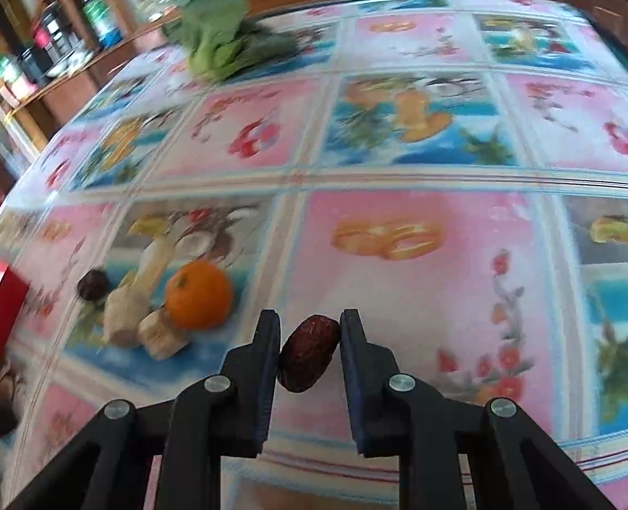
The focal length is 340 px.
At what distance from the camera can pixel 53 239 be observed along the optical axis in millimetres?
240

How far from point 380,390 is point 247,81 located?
0.32 meters

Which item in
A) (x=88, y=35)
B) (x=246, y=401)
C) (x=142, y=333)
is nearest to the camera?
(x=246, y=401)

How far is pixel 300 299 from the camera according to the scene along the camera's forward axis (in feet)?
0.50

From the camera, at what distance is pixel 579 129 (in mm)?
169

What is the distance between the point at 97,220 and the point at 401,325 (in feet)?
0.79

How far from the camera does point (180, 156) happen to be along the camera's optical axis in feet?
0.82

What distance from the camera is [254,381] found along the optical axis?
0.267 ft

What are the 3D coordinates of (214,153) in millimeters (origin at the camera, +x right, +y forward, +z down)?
(-75, 239, -76)

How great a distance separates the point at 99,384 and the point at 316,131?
21.2cm

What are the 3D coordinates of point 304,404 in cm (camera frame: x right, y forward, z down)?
(-0.4, 12.5, 6.0)

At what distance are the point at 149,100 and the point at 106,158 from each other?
11.1 cm

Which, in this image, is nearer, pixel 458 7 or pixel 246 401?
pixel 246 401

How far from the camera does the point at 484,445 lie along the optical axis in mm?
62

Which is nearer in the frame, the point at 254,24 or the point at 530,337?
the point at 530,337

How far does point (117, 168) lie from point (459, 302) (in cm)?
30.1

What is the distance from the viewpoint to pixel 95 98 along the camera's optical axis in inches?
17.11

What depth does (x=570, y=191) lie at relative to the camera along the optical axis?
14.6cm

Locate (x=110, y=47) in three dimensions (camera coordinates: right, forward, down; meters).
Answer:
(-0.856, 1.019, -0.856)

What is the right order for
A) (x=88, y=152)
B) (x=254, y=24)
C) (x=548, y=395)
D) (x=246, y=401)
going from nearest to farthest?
(x=246, y=401) < (x=548, y=395) < (x=254, y=24) < (x=88, y=152)

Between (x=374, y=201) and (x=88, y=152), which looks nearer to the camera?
(x=374, y=201)

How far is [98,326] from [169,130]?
0.655ft

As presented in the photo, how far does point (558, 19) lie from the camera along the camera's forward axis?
25.5 cm
